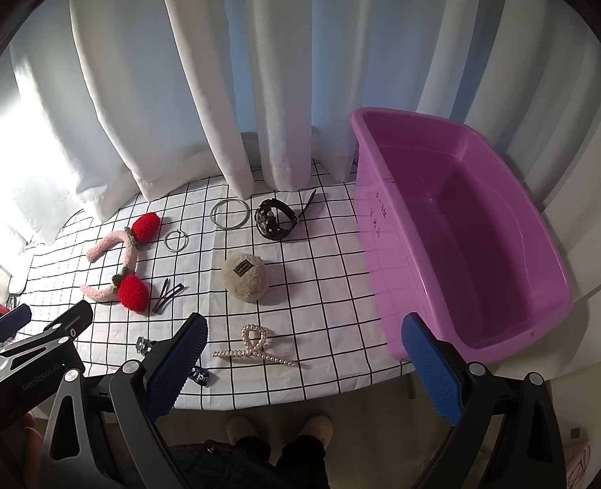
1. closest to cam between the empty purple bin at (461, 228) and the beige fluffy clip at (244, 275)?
The beige fluffy clip, it seems.
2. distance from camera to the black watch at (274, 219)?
Depth: 38.0 cm.
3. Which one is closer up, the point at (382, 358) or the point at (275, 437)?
Looks like the point at (382, 358).
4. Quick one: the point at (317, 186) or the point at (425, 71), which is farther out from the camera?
The point at (317, 186) is the more distant one.
